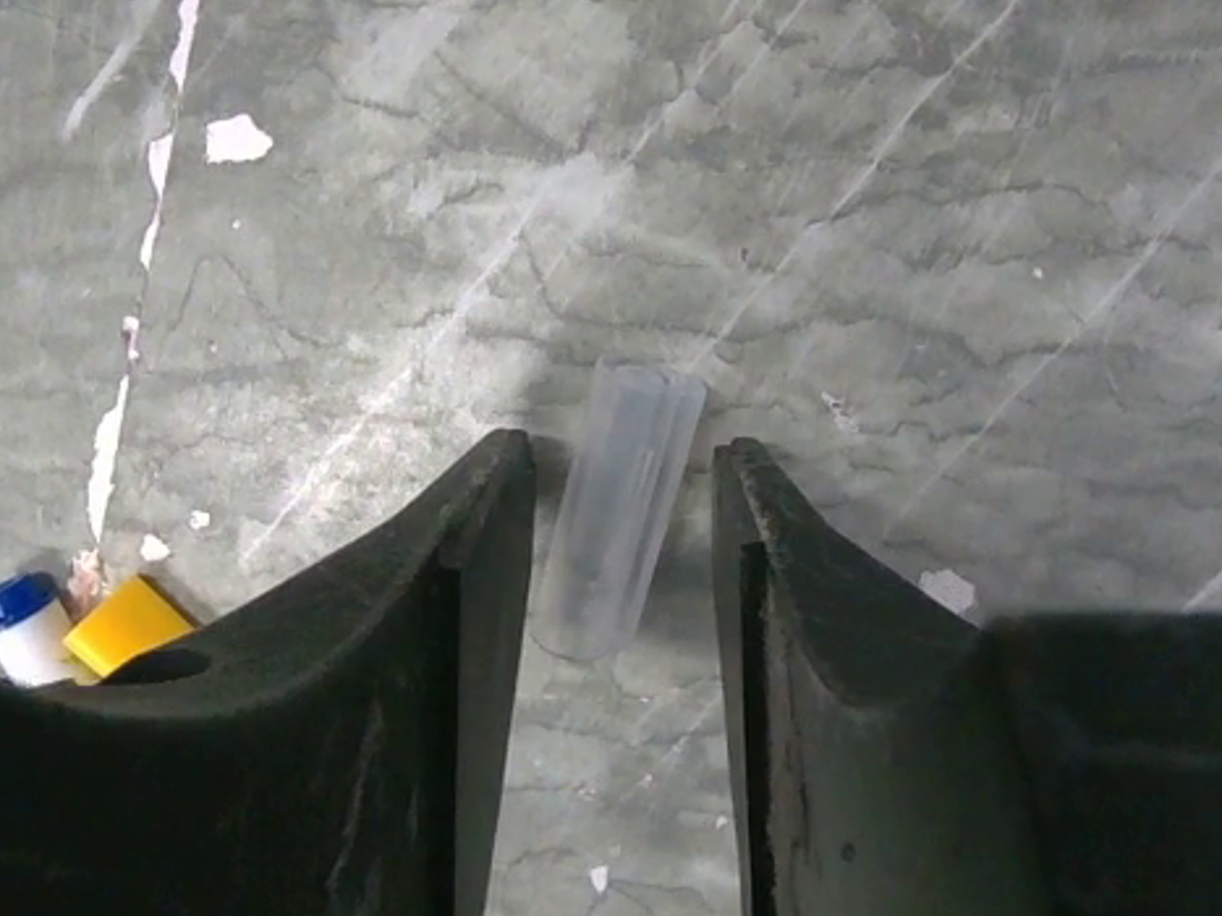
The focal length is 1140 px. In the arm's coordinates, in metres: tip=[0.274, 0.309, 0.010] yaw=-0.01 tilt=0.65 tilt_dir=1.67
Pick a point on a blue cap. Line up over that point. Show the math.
Blue cap: at (22, 592)
Going straight down, the gripper lands at: (624, 456)
Gap right in the image ≈ -0.085 m
Gap up in the image ≈ -0.020 m
Image right, in the arm's axes = (cos(yaw), sin(yaw)) = (cos(-0.01), sin(-0.01)) = (1.000, -0.010)
Image up, in the arm's axes = (-sin(yaw), cos(yaw)) = (0.010, 1.000)
Move = gap right × image right + gap up × image up = -0.085 × (1.000, -0.010) + (-0.020) × (0.010, 1.000) = (-0.085, -0.019) m
Goal = tip + move = (0.274, 0.309) + (-0.085, -0.019) = (0.189, 0.290) m
Length of the move = √((-0.085)² + (-0.019)²) = 0.087 m
Lined up to begin with (within 0.02 m)? 0.087 ≥ 0.02, so no
